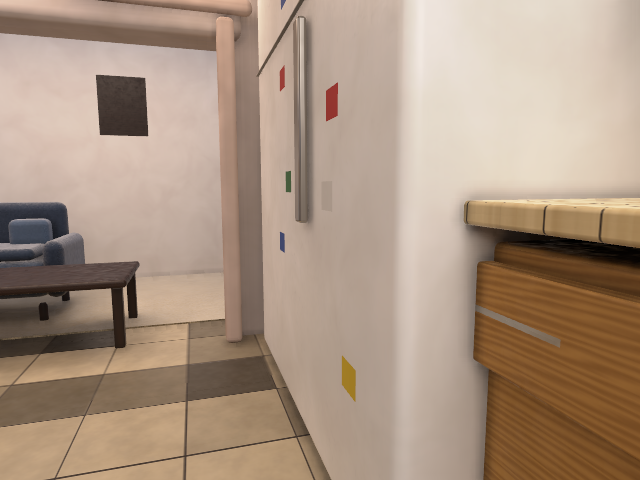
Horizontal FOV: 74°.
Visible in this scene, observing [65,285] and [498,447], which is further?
[65,285]

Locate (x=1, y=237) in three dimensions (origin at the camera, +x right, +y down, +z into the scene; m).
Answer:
(-2.562, -0.020, 3.410)

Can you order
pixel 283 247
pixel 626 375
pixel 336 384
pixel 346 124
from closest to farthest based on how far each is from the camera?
pixel 626 375 < pixel 346 124 < pixel 336 384 < pixel 283 247

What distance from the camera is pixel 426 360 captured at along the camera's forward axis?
89.3 cm

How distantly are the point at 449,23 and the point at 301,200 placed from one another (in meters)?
0.797

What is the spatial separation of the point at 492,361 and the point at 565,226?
35.3 centimetres

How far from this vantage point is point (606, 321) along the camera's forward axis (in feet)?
2.036

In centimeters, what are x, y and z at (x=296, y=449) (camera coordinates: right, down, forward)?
(-8.8, 78.7, 159.2)

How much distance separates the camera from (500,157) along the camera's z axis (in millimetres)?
886

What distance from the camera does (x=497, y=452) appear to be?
0.925m

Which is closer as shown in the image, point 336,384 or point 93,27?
point 336,384

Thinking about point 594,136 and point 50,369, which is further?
point 50,369

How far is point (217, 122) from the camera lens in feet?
15.129

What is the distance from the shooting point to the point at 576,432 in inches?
28.65

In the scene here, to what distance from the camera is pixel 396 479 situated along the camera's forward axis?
929 millimetres

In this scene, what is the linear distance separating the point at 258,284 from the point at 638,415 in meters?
2.376

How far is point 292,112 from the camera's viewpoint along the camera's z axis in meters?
1.702

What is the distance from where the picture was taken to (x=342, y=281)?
119.8 centimetres

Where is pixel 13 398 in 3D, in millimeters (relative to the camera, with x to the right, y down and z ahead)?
(-1434, 742, 1984)

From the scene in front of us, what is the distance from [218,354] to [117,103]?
311.4 cm

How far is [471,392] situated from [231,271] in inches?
74.28

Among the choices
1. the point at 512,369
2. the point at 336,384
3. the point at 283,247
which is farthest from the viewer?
the point at 283,247

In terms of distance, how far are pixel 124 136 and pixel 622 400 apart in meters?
4.672
